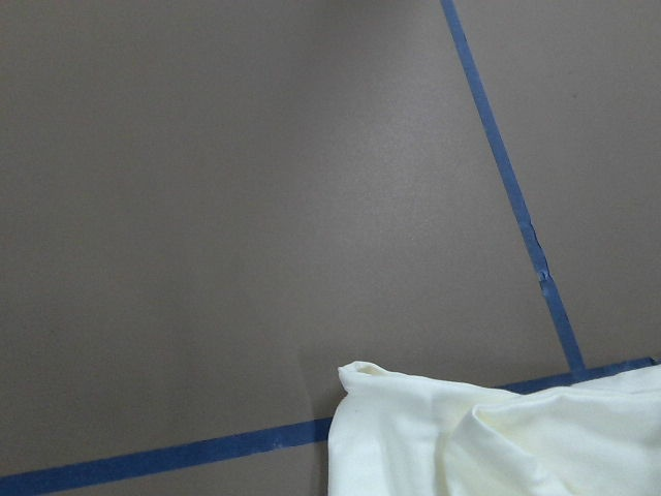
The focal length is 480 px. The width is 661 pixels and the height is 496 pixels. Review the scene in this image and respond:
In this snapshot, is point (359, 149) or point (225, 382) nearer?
point (225, 382)

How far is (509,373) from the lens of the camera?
10.05 inches

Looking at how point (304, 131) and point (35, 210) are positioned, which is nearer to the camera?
point (35, 210)

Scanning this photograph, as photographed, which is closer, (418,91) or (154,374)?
(154,374)

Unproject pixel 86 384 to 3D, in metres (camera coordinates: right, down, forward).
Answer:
(-0.112, 0.062, 0.220)

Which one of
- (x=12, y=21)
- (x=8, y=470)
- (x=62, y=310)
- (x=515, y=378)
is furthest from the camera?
(x=12, y=21)

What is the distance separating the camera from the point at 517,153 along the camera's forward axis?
312mm

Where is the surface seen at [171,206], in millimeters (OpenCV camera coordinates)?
(-86, -24, 259)

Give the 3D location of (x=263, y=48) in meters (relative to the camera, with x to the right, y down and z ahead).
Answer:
(-0.043, -0.131, 0.310)

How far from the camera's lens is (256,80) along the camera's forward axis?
0.984 ft

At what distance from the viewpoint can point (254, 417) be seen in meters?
0.225

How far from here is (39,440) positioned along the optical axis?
0.687 feet

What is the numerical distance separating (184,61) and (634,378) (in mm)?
319

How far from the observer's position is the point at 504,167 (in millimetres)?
305

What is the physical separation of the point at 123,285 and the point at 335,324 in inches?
4.26

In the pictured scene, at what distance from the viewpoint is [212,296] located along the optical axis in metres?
0.244

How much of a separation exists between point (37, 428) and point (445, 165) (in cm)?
25.5

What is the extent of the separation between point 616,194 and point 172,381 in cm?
29.1

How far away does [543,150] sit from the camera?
0.316 metres

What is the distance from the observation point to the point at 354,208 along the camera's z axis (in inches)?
10.91

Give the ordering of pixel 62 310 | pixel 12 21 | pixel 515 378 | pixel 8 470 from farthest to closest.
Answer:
pixel 12 21, pixel 515 378, pixel 62 310, pixel 8 470

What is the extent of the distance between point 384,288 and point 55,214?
0.177 meters

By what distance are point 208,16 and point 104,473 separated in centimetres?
27.1
